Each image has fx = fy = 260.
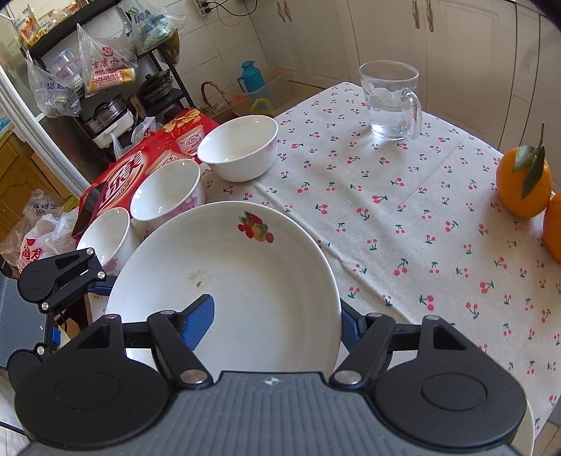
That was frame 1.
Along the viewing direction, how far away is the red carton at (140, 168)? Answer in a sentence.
The scene depth at the red carton at (140, 168) is 54.2 cm.
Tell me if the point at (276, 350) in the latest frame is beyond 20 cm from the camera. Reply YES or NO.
NO
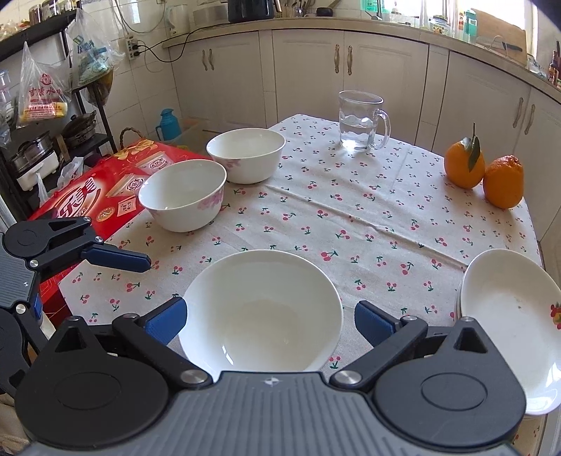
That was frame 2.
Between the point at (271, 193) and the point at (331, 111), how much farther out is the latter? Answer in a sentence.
Seen from the camera, the point at (331, 111) lies further off than the point at (271, 193) by about 79.2 cm.
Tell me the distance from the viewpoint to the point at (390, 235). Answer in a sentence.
In camera coordinates, the point at (390, 235) has a depth of 28.5 cm.
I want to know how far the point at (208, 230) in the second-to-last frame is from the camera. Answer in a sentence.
Seen from the camera, the point at (208, 230) in the second-to-last frame lies at a depth of 17.8 cm.
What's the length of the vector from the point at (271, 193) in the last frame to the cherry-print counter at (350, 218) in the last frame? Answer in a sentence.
As the crow flies, the point at (271, 193) in the last frame to the cherry-print counter at (350, 218) in the last frame is 11.2 cm.
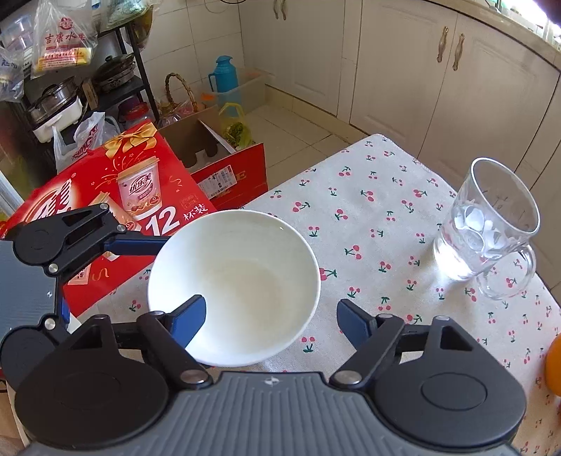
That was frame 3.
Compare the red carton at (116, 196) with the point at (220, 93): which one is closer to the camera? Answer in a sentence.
Of the red carton at (116, 196) and the point at (220, 93), the lower depth value goes to the red carton at (116, 196).
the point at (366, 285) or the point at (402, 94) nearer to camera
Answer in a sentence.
Between the point at (402, 94) and the point at (366, 285), the nearer to the camera turns out to be the point at (366, 285).
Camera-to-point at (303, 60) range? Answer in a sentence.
The point at (303, 60) sits 106.8 cm from the camera.
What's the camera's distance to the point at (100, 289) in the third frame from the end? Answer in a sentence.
Judging by eye, the point at (100, 289) in the third frame from the end is 18.4 cm from the camera.
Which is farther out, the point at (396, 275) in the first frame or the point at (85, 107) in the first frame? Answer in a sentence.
Given the point at (396, 275) in the first frame and the point at (85, 107) in the first frame, the farther one from the lens is the point at (85, 107) in the first frame.
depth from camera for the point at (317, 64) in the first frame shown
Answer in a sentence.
The point at (317, 64) in the first frame shown appears at a camera distance of 125.4 cm.
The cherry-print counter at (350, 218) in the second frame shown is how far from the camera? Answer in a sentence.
In camera coordinates, the cherry-print counter at (350, 218) in the second frame shown has a depth of 30.6 cm.
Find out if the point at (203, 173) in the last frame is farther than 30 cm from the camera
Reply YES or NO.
YES
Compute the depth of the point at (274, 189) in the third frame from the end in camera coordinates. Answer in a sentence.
Relative to the camera, the point at (274, 189) in the third frame from the end sits at a depth of 32.4 cm.
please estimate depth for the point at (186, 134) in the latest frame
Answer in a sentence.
The point at (186, 134) in the latest frame appears at a camera distance of 79.6 cm.
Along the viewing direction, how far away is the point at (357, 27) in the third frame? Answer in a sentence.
Looking through the camera, the point at (357, 27) in the third frame is about 72.6 cm away.
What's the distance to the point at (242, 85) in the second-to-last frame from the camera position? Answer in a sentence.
From where the picture was taken, the point at (242, 85) in the second-to-last frame is about 130.8 cm away.
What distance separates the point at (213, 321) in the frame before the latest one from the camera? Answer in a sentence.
Judging by eye, the point at (213, 321) in the frame before the latest one is 19.8 cm from the camera.
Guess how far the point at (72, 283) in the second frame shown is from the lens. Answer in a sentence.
Measured from the camera, the point at (72, 283) in the second frame shown is 25.1 cm away.
